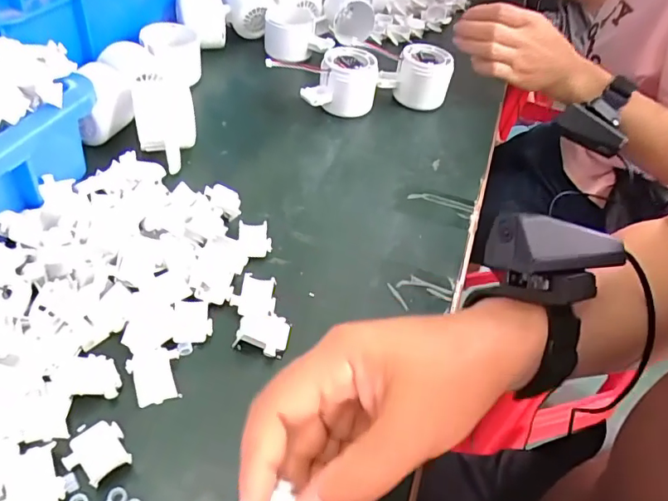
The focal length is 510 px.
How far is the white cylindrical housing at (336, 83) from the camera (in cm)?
53.4
